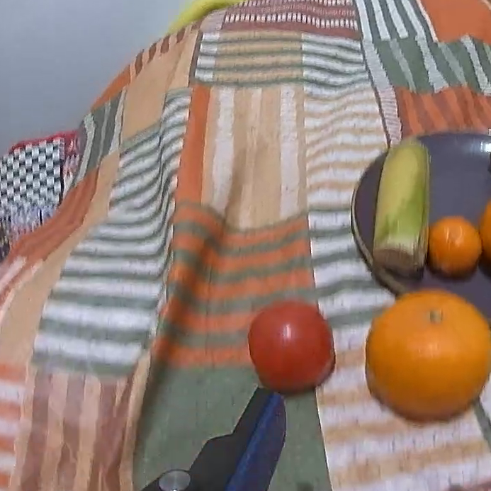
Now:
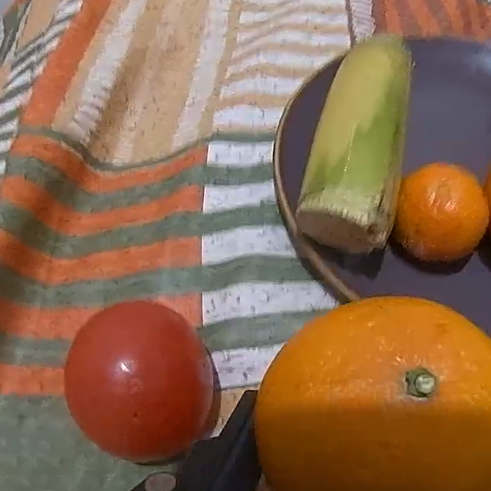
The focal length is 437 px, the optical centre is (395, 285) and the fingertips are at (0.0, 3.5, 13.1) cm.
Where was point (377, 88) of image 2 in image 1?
[410, 178]
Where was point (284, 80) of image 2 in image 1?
[347, 171]
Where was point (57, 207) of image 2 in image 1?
[211, 255]
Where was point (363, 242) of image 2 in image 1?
[411, 265]
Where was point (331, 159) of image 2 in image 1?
[388, 221]
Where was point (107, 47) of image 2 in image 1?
[218, 147]
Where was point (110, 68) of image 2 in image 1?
[227, 163]
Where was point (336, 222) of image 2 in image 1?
[395, 254]
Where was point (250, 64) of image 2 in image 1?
[322, 160]
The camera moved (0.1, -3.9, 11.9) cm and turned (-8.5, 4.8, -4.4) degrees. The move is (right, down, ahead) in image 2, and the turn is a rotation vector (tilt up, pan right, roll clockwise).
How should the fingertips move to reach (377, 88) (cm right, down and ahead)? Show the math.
Same point in image 1: (410, 178)
Lens distortion: too large to triangulate
Depth by eye ≈ 16.2 cm
Right of the camera ≈ -0.7 cm
Down from the camera ≈ -7.8 cm
From the fingertips = (right, down, depth) - fingertips = (-0.7, -7.8, 16.2) - (0.0, 3.5, 13.1) = (-0.7, -11.3, 3.1) cm
Would closing now pinch that exact spot? no
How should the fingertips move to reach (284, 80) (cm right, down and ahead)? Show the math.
Same point in image 1: (347, 171)
Lens distortion: too large to triangulate
Depth by eye ≈ 20.8 cm
Right of the camera ≈ -5.9 cm
Down from the camera ≈ -10.8 cm
From the fingertips = (right, down, depth) - fingertips = (-5.9, -10.8, 20.8) - (0.0, 3.5, 13.1) = (-5.9, -14.3, 7.7) cm
Would closing now pinch that exact spot? no
